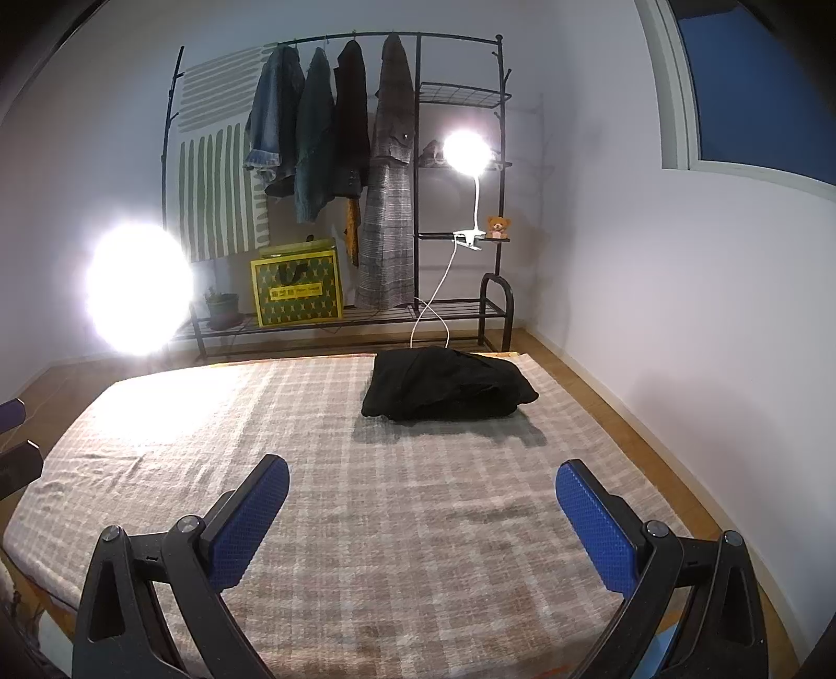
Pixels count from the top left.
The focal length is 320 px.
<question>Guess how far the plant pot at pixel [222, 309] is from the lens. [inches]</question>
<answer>It's roughly 45.8 inches from the lens.</answer>
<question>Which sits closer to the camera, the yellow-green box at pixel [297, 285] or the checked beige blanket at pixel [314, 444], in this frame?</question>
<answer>The checked beige blanket, by the look of it.</answer>
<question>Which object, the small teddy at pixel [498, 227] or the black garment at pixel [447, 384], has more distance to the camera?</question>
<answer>The small teddy lies farther out.</answer>
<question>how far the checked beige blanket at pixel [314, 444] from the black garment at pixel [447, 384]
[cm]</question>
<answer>They're about 23.7 centimeters apart.</answer>
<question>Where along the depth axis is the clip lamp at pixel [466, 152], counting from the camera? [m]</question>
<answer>Estimated at 0.912 meters.</answer>
